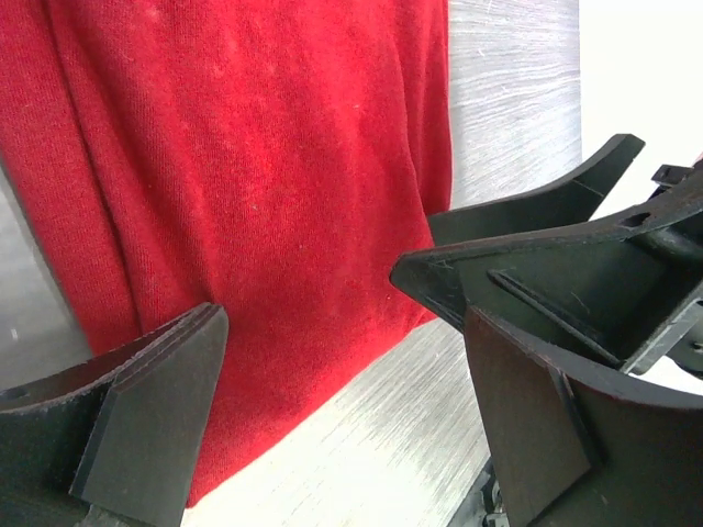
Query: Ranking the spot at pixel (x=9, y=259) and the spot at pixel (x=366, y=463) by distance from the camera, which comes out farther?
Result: the spot at pixel (x=366, y=463)
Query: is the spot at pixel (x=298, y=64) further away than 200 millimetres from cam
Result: no
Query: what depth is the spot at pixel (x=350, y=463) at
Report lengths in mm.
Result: about 220 millimetres
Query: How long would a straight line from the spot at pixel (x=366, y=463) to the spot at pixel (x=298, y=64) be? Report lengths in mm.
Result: about 197 millimetres
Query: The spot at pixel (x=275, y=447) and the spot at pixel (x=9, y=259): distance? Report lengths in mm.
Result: about 120 millimetres
